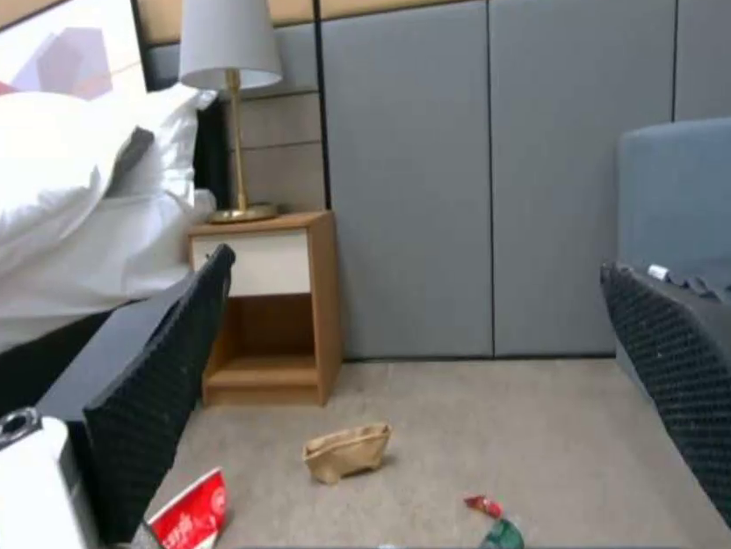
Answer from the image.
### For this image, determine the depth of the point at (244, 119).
roughly 1500mm

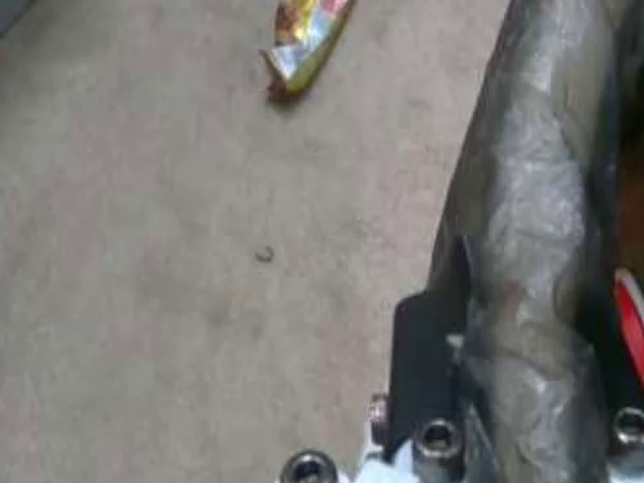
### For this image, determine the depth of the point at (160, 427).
roughly 504mm

